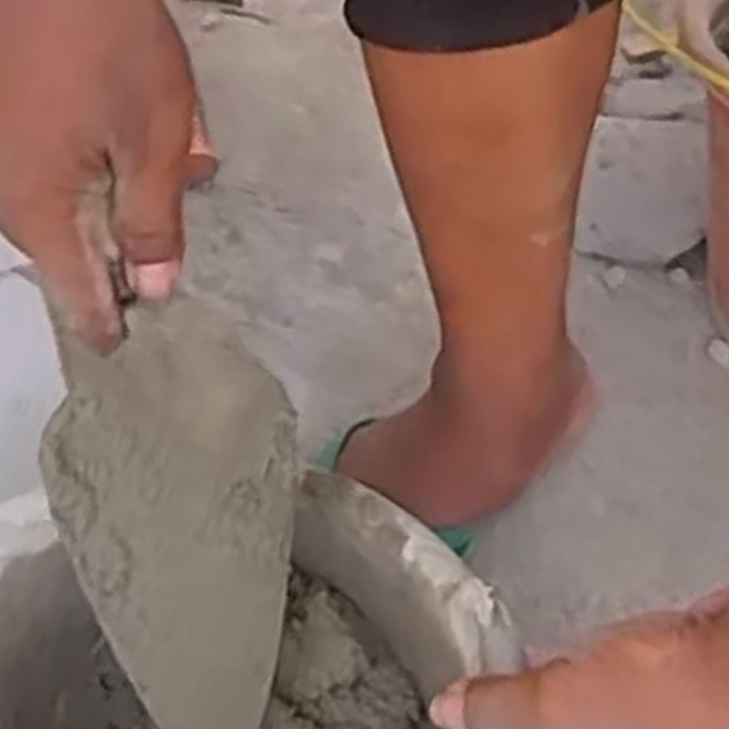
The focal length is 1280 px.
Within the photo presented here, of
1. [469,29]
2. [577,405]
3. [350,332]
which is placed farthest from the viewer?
[350,332]

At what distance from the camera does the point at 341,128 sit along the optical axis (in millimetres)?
1007

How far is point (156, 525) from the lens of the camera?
0.45 meters

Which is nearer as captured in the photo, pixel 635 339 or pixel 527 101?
pixel 527 101

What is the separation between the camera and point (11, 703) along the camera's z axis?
21.74 inches

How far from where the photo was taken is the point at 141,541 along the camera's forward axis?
45.3 cm

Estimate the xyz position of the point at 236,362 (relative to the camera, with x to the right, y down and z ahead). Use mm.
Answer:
(-46, 0, 457)

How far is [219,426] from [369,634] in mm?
132

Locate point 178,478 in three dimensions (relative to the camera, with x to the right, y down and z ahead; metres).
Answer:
(-0.067, 0.041, 0.455)

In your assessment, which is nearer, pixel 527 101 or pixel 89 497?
pixel 89 497

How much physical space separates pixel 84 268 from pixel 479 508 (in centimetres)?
29.0

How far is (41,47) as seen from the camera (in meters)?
0.40

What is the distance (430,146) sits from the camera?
56.7 centimetres

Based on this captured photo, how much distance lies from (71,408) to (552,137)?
24.8cm

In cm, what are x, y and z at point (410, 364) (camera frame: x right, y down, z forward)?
(2.9, 0.0, 81.2)

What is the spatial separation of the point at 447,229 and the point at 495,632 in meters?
0.20

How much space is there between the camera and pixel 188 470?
1.497 feet

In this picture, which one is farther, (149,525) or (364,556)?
(364,556)

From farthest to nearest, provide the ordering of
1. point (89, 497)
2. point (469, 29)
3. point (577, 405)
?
1. point (577, 405)
2. point (469, 29)
3. point (89, 497)

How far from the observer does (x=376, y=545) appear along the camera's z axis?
1.750 ft

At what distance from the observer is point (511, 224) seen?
57.9 centimetres

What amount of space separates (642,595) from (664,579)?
1.4 centimetres
